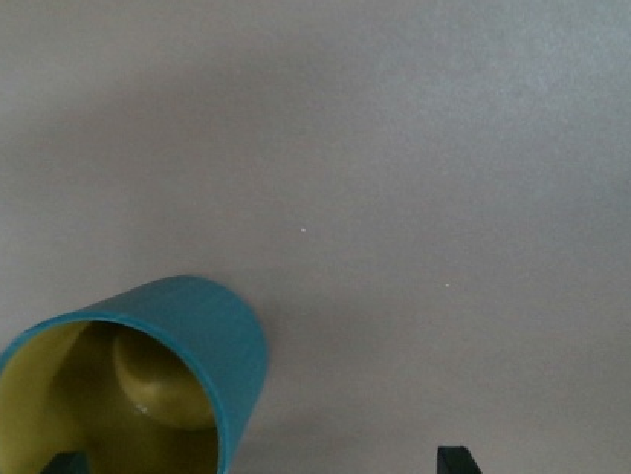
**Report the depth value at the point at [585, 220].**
I'd estimate 0.26 meters.

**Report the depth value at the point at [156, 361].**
I'd estimate 0.26 meters.

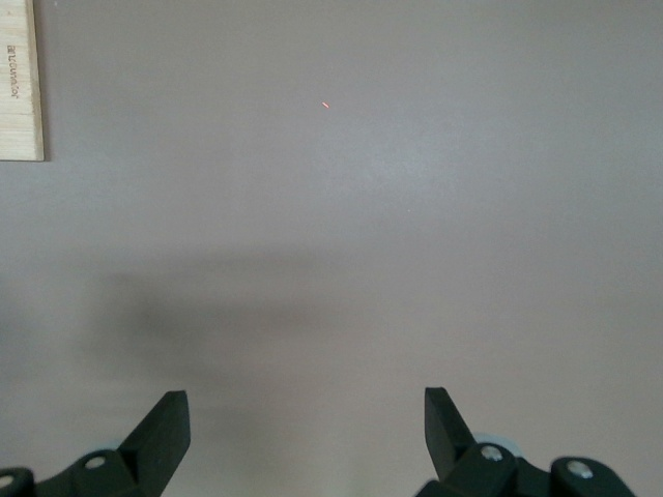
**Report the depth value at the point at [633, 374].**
I'd estimate 0.63 meters.

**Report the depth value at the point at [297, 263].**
I'd estimate 0.61 meters.

